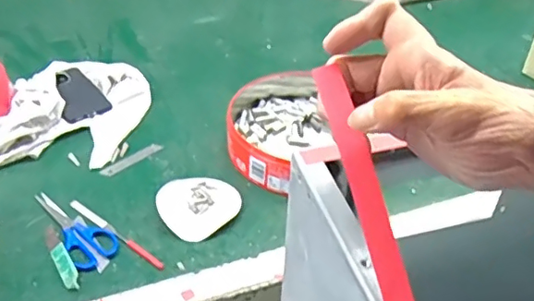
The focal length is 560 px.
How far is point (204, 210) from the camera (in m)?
0.765
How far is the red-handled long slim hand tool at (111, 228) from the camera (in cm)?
73.2
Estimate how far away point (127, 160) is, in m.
0.851
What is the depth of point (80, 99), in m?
0.953
